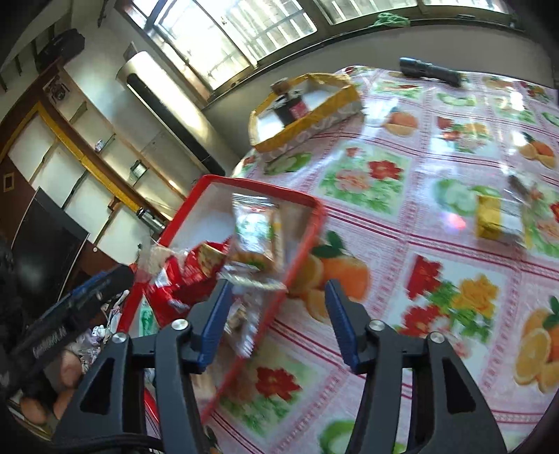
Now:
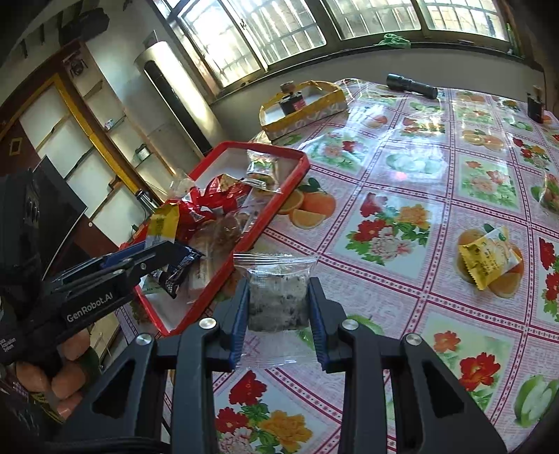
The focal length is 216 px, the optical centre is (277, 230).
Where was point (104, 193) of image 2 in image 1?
[104, 216]
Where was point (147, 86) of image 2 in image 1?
[133, 100]
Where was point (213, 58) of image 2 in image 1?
[197, 62]
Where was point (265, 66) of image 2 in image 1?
[254, 63]
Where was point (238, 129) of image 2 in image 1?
[235, 133]
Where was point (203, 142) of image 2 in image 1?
[199, 150]
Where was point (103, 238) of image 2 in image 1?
[110, 261]
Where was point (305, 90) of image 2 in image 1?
[303, 87]
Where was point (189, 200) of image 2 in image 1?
[166, 282]
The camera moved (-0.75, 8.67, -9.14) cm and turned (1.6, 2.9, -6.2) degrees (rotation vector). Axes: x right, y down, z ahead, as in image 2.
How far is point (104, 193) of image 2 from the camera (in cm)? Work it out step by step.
Same point in image 1: (104, 216)
Lens distortion: too large to triangulate
Depth by eye ≈ 152.1 cm
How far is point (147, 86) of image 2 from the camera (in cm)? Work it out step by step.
Same point in image 1: (133, 100)
Lens distortion: too large to triangulate
Depth by eye ≈ 150.6 cm
